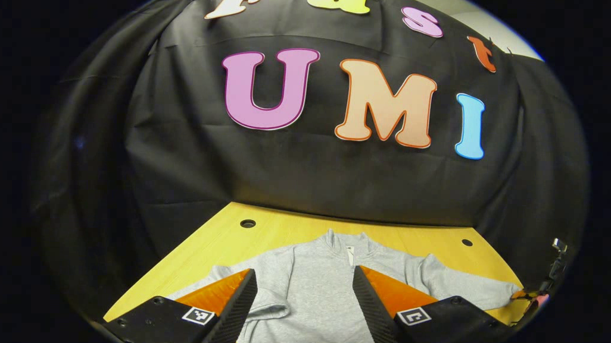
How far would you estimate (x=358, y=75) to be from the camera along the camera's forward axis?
1.632 feet

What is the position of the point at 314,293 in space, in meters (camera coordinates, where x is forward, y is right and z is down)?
(0.302, 0.018, 0.271)

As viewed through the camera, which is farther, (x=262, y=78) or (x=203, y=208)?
(x=203, y=208)

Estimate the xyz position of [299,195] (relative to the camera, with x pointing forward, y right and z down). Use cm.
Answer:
(61.1, -2.0, 8.9)

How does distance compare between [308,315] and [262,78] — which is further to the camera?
[262,78]

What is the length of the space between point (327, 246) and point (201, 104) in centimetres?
66.0

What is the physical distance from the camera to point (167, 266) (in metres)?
0.310

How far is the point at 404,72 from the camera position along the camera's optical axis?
474 millimetres

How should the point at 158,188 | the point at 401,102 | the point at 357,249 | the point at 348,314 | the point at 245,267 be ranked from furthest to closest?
1. the point at 158,188
2. the point at 401,102
3. the point at 357,249
4. the point at 245,267
5. the point at 348,314

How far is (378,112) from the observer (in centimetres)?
51.8

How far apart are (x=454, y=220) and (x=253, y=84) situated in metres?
0.908

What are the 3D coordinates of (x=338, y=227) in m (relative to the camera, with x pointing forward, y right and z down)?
(0.565, 0.104, 0.198)

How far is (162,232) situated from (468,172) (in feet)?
4.045

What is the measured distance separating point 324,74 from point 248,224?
0.576m

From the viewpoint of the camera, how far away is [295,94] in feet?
1.737

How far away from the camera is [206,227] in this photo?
0.505 meters

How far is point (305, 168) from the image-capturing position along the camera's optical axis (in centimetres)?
58.7

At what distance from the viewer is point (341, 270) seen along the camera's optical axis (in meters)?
0.374

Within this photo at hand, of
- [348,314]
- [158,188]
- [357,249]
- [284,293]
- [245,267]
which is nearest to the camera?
[348,314]

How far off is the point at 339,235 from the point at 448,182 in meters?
0.437

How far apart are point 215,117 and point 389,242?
721 millimetres

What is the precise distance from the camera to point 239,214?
60.2cm

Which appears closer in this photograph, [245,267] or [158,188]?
[245,267]
